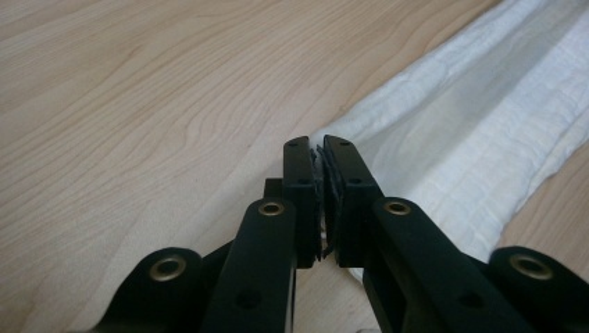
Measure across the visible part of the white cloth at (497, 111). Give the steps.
Actual size ≈ 10.5 cm
Endpoints: (429, 54), (560, 164)
Apparent size = √((560 - 429)² + (164 - 54)²) = 171 px
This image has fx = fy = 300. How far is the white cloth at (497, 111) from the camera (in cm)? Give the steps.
Depth = focal length · actual size / apparent size = 300 · 10.5 / 171 = 18.4 cm
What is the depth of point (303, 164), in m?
0.097
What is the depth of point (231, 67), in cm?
19.6
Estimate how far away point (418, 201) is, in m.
0.165
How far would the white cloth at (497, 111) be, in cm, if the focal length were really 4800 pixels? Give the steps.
Depth = focal length · actual size / apparent size = 4800 · 10.5 / 171 = 294.7 cm
